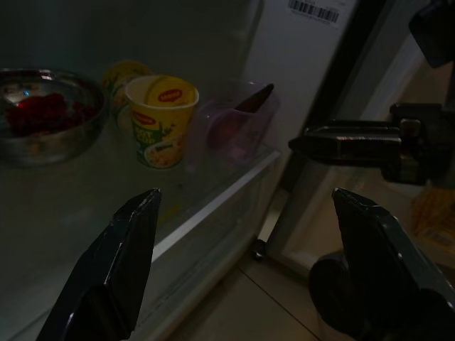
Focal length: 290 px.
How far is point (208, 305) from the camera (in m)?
0.646
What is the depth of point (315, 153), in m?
0.211
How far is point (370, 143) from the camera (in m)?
0.195
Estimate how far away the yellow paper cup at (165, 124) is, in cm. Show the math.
True size ≈ 7.4 cm
Endpoints: (130, 114), (186, 130)
Apparent size = √((186 - 130)² + (130 - 114)²) = 58 px
Distance = focal length × true size / apparent size = 290 × 7.4 / 58 = 37.0 cm
